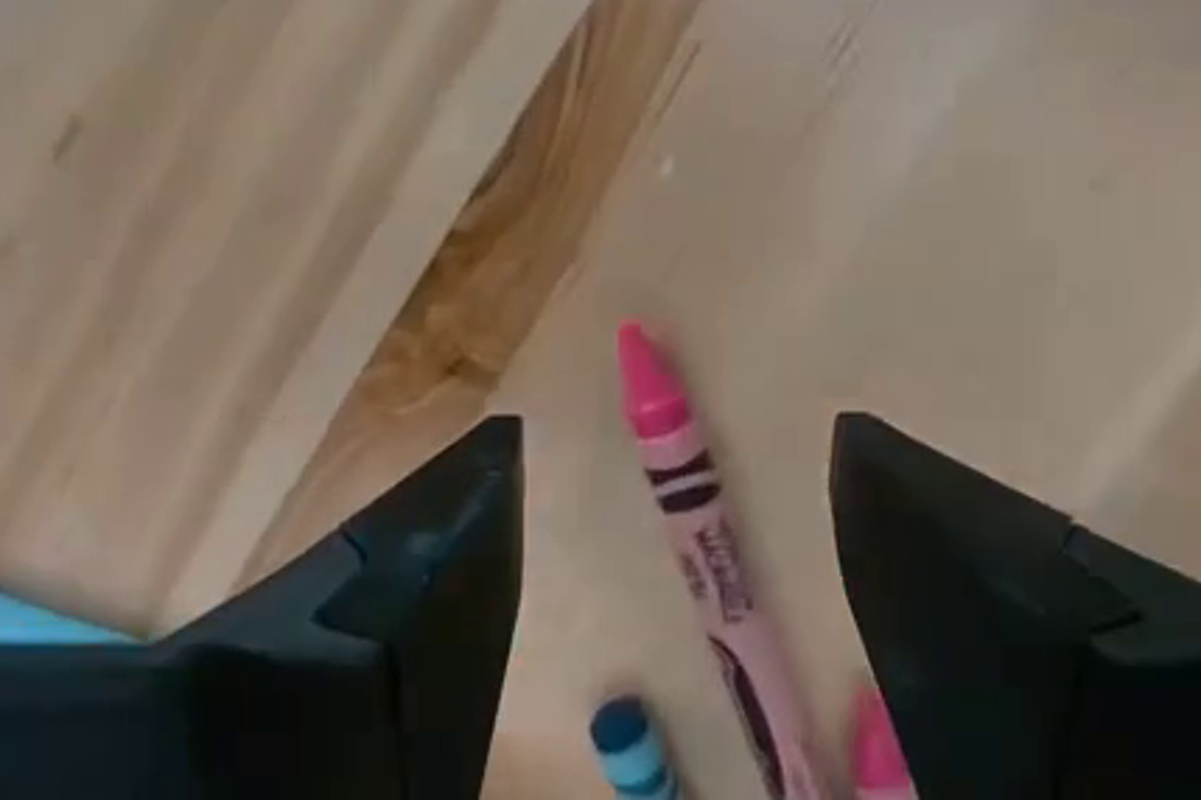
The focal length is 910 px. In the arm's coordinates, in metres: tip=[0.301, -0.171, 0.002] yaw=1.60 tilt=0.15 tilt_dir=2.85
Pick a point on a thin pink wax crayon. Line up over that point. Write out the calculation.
Thin pink wax crayon: pixel (681, 468)
Where the gripper would land: (677, 438)
Error right in the image ≈ 0.001 m
Error up in the image ≈ -0.004 m
Image right, in the arm's axes = (cos(yaw), sin(yaw)) = (cos(1.60), sin(1.60)) = (-0.029, 1.000)
Image up, in the arm's axes = (-sin(yaw), cos(yaw)) = (-1.000, -0.029)
Move = error right × image right + error up × image up = 0.001 × (-0.029, 1.000) + (-0.004) × (-1.000, -0.029) = (0.004, 0.001) m
New position = tip + move = (0.301, -0.171) + (0.004, 0.001) = (0.305, -0.170) m
Distance to move = √(0.004² + 0.001²) = 0.004 m
Lined up before moving (within 0.02 m)? 0.004 < 0.02, so yes
